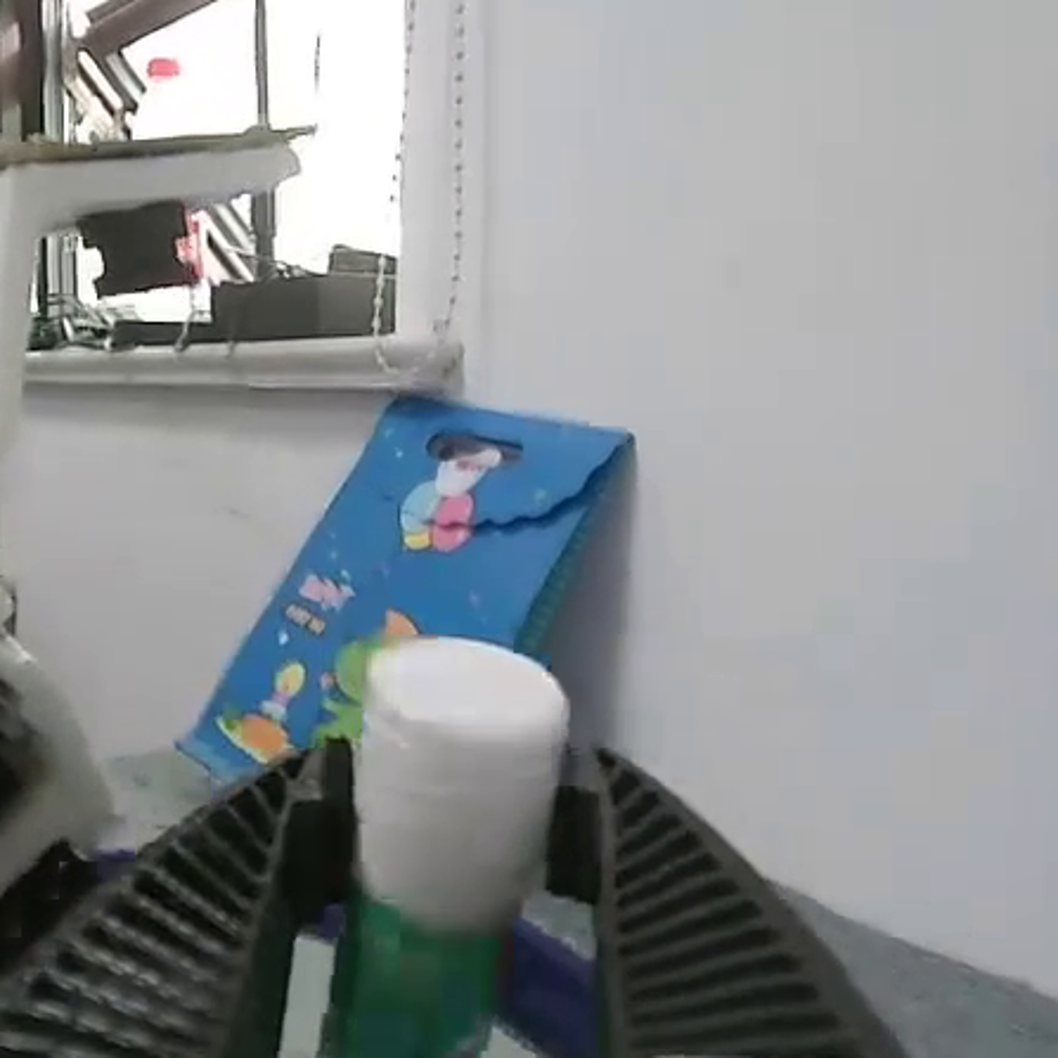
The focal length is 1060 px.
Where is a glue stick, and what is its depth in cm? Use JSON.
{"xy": [434, 876], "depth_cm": 10.9}
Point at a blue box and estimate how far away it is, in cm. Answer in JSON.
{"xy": [455, 529], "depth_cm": 59.6}
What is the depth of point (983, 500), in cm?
43.8
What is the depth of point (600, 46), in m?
0.565
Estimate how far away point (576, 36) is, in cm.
57.4
